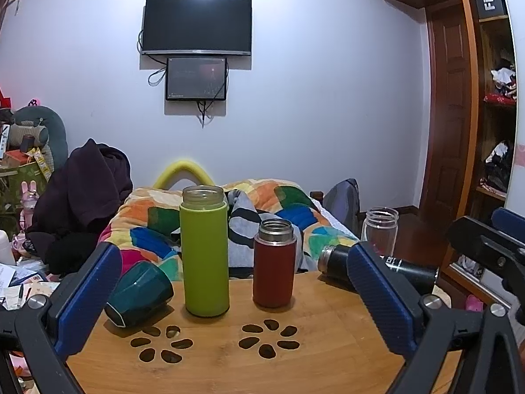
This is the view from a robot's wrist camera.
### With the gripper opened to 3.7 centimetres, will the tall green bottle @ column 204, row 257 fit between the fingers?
no

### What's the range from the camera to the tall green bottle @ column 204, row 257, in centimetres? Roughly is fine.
33 centimetres, roughly.

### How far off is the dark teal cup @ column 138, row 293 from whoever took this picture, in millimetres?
The camera is 306 millimetres from the dark teal cup @ column 138, row 293.

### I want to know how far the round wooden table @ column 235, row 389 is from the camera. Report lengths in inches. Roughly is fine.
I'd say 8 inches.

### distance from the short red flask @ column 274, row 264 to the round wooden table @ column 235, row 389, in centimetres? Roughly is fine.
About 18 centimetres.

